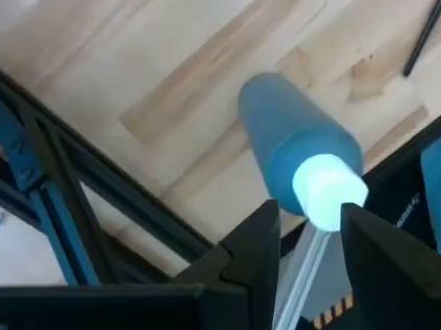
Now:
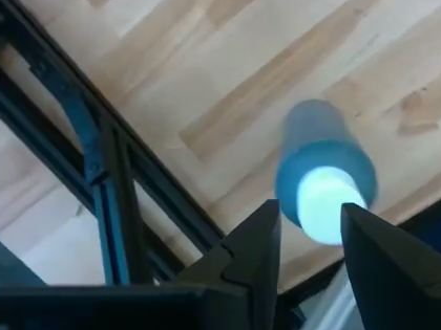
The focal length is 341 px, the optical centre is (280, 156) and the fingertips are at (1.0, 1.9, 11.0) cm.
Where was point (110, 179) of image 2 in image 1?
[53, 183]
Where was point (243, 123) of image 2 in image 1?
[192, 101]
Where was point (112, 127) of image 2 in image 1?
[37, 119]
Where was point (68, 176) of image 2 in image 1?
out of view
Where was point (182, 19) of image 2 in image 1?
out of view
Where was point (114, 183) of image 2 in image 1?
[59, 188]
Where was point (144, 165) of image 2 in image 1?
[82, 158]
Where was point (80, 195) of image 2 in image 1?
[5, 203]
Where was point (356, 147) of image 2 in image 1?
[343, 130]
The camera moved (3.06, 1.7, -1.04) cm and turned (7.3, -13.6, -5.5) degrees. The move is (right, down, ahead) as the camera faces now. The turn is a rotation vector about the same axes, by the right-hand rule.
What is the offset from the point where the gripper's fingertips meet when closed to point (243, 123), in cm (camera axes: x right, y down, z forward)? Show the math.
In image 1: (192, 101)
Lens distortion: small
Without the rotation = (192, 101) rotated by (-7.3, 13.6, 5.5) degrees = (279, 142)
Parallax in x = 279 - 243 = 36 px
Pixels from centre = 279 - 280 = -1 px
Depth = (focal length * move right - pixels from centre * move ahead) / parallax = (341 * 3.06 - (-1) * (-1.04)) / 36 = (1043.46 - 1.04) / 36 = 1042.42 / 36 = 29.0 cm
Right of the camera = (x - centre x) * depth / focal length = (243 - 280) * 29.0 / 341 = -3.1 cm
Down from the camera = (y - centre y) * depth / focal length = (123 - 156) * 29.0 / 341 = -2.8 cm
From the fingertips = (right, down, depth) - fingertips = (-3.1, -2.8, 29.0) - (1.0, 1.9, 11.0) = (-4.1, -4.7, 18.0) cm
Between the fingers? no
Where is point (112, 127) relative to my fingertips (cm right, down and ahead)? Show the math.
In image 1: (37, 119)
Lens distortion: small
Without the rotation = (37, 119) rotated by (-7.3, 13.6, 5.5) degrees = (146, 148)
Parallax in x = 146 - 112 = 34 px
Pixels from centre = 146 - 280 = -134 px
Depth = (focal length * move right - pixels from centre * move ahead) / parallax = (341 * 3.06 - (-134) * (-1.04)) / 34 = (1043.46 - 139.36) / 34 = 904.1 / 34 = 26.6 cm
Right of the camera = (x - centre x) * depth / focal length = (112 - 280) * 26.6 / 341 = -13.1 cm
Down from the camera = (y - centre y) * depth / focal length = (127 - 156) * 26.6 / 341 = -2.3 cm
From the fingertips = (right, down, depth) - fingertips = (-13.1, -2.3, 26.6) - (1.0, 1.9, 11.0) = (-14.1, -4.2, 15.6) cm
Between the fingers? no
